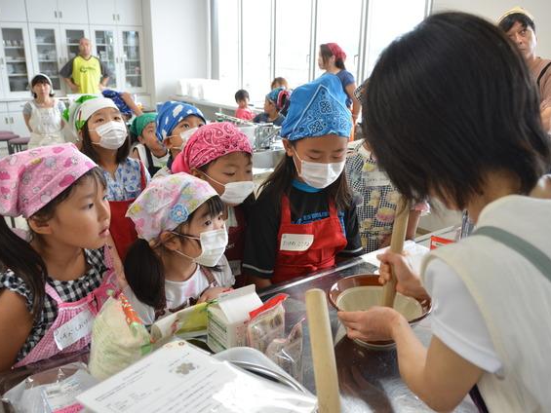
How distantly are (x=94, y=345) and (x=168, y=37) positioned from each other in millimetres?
7429

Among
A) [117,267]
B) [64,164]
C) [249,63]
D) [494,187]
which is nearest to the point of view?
[494,187]

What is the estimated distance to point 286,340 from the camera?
814 mm

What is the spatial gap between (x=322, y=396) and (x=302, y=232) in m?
0.82

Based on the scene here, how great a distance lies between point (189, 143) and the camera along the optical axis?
1.56 m

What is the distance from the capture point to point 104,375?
735 millimetres

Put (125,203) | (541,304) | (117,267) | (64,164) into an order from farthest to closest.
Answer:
(125,203)
(117,267)
(64,164)
(541,304)

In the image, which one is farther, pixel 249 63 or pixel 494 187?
pixel 249 63

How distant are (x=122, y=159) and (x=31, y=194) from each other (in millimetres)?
1091

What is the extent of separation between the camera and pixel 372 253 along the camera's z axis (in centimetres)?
142

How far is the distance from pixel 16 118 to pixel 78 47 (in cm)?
143

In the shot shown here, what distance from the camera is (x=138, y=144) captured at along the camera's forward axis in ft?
8.71

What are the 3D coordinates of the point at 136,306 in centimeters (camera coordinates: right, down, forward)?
(-34, 24, 109)

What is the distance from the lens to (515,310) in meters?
0.51

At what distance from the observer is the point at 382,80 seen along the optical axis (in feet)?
2.08

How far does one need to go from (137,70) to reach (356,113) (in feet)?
15.7

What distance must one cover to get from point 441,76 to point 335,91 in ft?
2.88

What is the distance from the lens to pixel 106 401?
58 centimetres

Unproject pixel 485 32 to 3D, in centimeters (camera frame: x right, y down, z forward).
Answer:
(27, -23, 59)

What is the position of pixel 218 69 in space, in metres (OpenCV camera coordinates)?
(-0.98, -2.37, 7.73)

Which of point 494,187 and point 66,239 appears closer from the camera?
point 494,187

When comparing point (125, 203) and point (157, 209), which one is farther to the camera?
point (125, 203)

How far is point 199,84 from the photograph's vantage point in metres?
7.14
